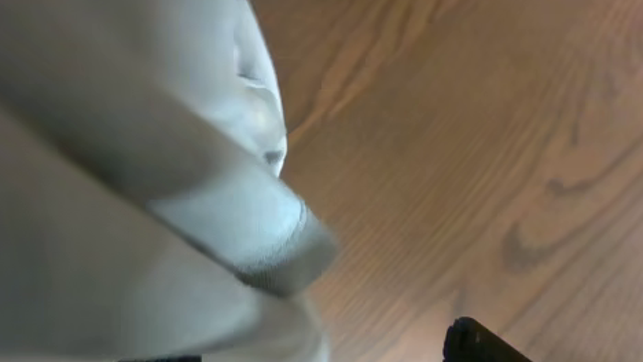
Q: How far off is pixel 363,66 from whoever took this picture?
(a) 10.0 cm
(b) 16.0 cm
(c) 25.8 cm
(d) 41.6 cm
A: d
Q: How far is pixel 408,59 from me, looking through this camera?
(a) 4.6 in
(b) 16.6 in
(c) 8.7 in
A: b
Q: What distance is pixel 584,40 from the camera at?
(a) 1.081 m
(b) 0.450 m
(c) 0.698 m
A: b
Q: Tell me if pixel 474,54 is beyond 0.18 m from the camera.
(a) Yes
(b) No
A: a
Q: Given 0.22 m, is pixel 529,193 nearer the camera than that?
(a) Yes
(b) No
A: b
